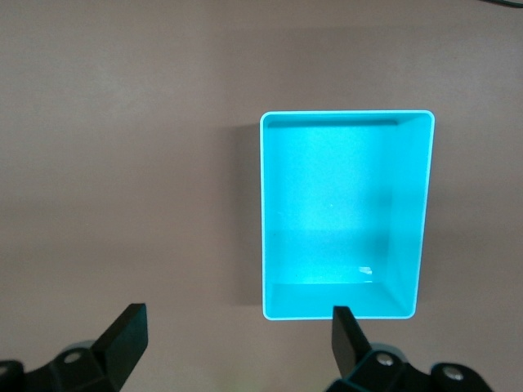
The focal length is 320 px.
How much further along its pointing direction must the tool tip go to reach the level of the bin at pixel (343, 212)?
[1] 12.1 centimeters
[2] 39.1 centimeters
[3] 21.7 centimeters
Answer: [2] 39.1 centimeters
Based on this wrist cam shot, is the bin at pixel (343, 212) left of where the TCP is now?
[1] Yes
[2] No
Answer: [2] No
